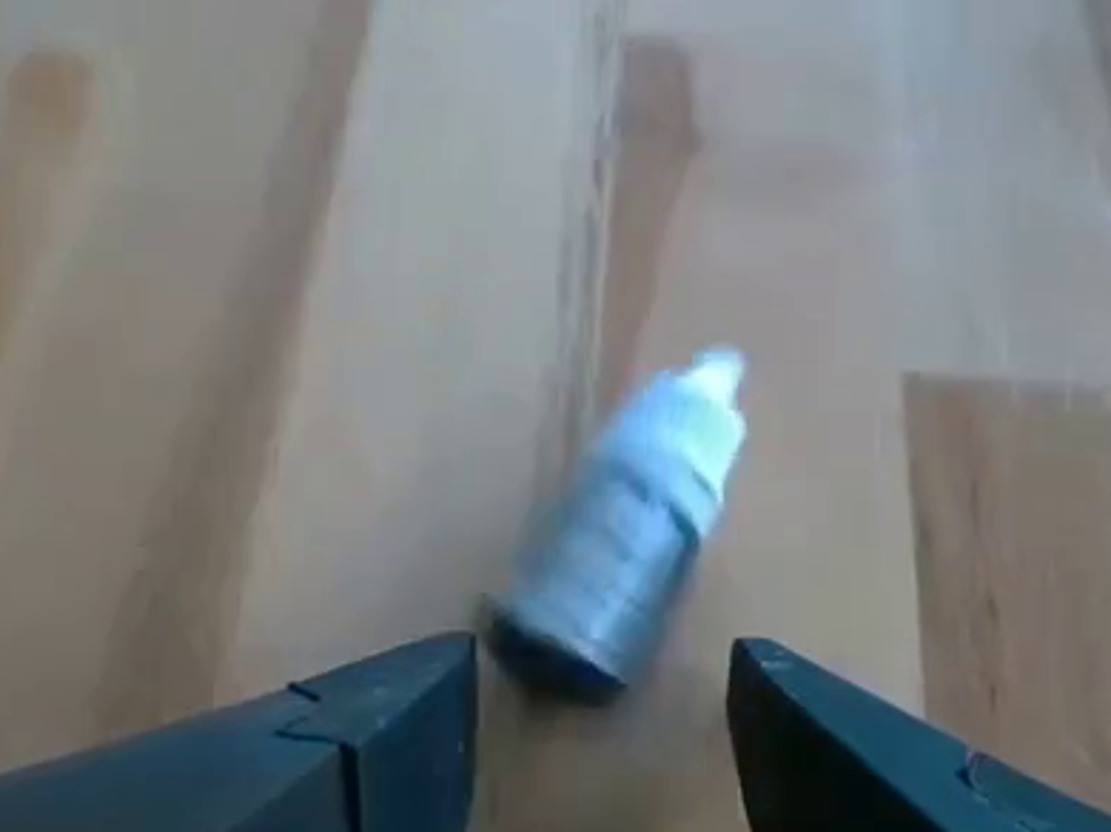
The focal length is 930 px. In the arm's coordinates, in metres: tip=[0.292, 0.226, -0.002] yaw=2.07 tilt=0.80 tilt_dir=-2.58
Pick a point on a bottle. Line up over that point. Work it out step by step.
Bottle: at (628, 534)
Going straight down, the gripper lands at: (616, 669)
Error right in the image ≈ 0.002 m
Error up in the image ≈ 0.015 m
Image right, in the arm's axes = (cos(yaw), sin(yaw)) = (cos(2.07), sin(2.07)) = (-0.479, 0.878)
Image up, in the arm's axes = (-sin(yaw), cos(yaw)) = (-0.878, -0.479)
Move = error right * image right + error up * image up = 0.002 * (-0.479, 0.878) + 0.015 * (-0.878, -0.479) = (-0.014, -0.005) m
Goal = tip + move = (0.292, 0.226) + (-0.014, -0.005) = (0.278, 0.221) m
Length of the move = sqrt((-0.014)^2 + (-0.005)^2) = 0.015 m
Lined up before moving (within 0.02 m)? 0.015 < 0.02, so yes
